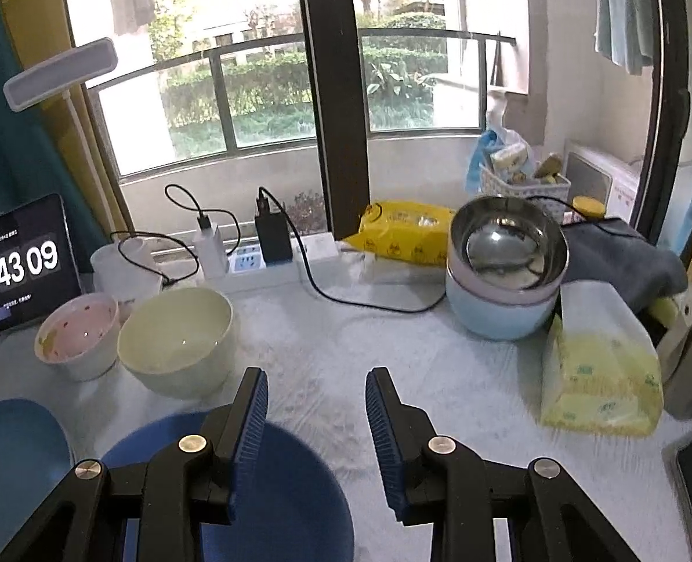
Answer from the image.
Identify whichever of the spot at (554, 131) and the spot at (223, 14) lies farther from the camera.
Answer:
The spot at (554, 131).
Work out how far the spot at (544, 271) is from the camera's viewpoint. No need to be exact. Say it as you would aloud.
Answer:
One foot.
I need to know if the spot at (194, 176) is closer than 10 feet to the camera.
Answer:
Yes.
